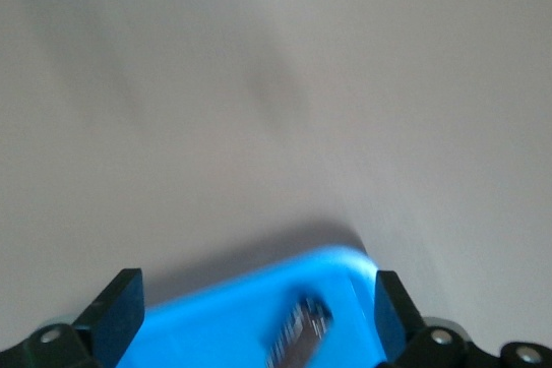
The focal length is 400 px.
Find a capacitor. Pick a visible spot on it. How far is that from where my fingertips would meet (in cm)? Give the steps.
Where the fingertips would meet: at (259, 291), depth ≈ 16.4 cm
Capacitor: at (299, 347), depth ≈ 28.9 cm
Forward = object depth − fingertip depth = 28.9 − 16.4 = 12.5 cm
Right of the fingertips ≈ 2.2 cm
Down from the fingertips ≈ 8.9 cm
Straight-line distance = √(forward² + right² + down²) = √(12.5² + 2.2² + 8.9²) = 15.5 cm
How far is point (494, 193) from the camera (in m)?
0.301
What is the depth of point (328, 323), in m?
0.299
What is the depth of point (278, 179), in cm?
30.1
